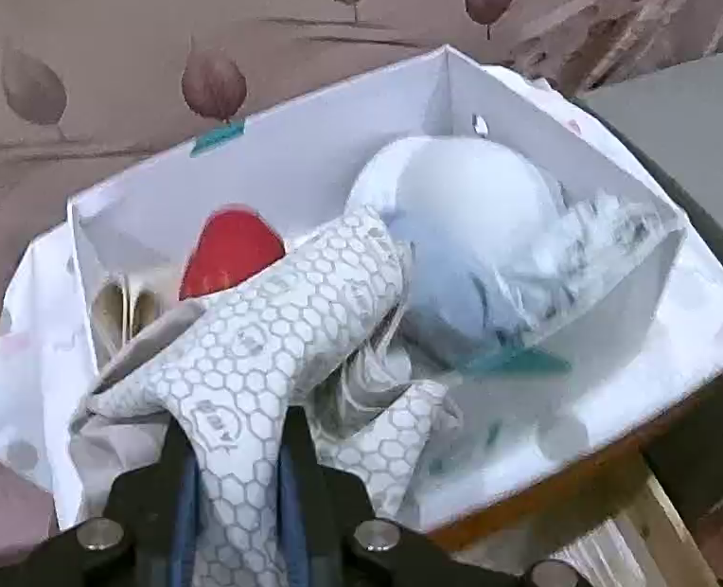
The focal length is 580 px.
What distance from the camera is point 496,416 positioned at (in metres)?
0.28

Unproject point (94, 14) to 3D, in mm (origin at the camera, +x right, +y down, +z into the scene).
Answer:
(-205, -224, 389)

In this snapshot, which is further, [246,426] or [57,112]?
[57,112]

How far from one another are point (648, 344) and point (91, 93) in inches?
18.88

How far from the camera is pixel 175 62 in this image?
45.8 centimetres

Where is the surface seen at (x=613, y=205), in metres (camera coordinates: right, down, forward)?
(0.139, -0.044, 0.293)

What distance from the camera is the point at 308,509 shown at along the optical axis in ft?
0.28

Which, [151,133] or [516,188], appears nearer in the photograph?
[516,188]

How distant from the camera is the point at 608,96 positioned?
0.59 metres

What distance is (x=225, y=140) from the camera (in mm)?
367

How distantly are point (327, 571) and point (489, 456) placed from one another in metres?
0.27

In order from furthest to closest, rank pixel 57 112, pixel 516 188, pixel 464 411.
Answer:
pixel 57 112 > pixel 516 188 > pixel 464 411

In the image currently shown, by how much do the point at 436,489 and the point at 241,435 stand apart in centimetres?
23.4

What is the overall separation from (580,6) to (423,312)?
50.8 cm

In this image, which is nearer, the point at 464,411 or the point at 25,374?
the point at 464,411

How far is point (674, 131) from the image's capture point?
0.55 m

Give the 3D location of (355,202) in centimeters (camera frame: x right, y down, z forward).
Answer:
(-0.4, -6.3, 40.0)

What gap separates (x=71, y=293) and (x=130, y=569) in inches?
16.46

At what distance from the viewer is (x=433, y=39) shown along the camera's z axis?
1.829 feet

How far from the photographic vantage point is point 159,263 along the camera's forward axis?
1.310ft

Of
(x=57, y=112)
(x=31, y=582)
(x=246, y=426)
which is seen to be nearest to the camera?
(x=31, y=582)

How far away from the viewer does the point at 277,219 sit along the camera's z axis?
429 millimetres
